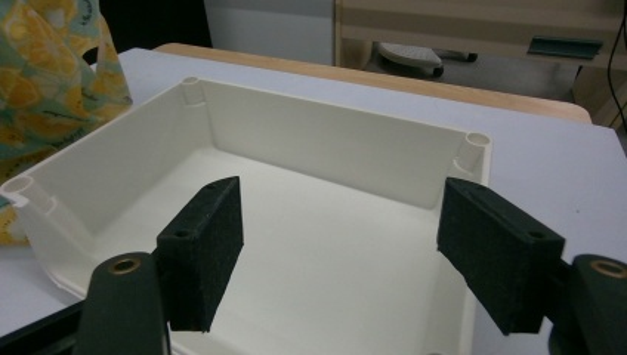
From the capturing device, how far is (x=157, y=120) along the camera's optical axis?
309mm

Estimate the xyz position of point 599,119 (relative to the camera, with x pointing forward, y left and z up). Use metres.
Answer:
(1.304, -1.178, 0.243)

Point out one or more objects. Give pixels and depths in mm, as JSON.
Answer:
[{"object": "tray", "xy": [324, 139], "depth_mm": 304}]

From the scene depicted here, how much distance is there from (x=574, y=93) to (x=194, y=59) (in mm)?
1879

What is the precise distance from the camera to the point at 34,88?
249 mm

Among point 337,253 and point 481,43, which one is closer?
point 337,253

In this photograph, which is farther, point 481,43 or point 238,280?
point 481,43

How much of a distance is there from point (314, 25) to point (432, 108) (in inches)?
49.15

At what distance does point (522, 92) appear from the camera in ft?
5.515

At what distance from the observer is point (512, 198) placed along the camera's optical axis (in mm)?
299

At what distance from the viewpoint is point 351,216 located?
28.9cm

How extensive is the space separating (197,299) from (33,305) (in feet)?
0.803

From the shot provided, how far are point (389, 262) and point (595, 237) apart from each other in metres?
0.175

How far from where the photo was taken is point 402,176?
0.288 meters

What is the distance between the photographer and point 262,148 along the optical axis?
34.2cm

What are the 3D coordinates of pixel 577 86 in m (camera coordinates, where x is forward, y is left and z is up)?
(1.601, -1.336, 0.463)

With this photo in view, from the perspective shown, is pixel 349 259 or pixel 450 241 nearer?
pixel 450 241

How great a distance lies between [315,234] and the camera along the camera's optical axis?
27.4 cm
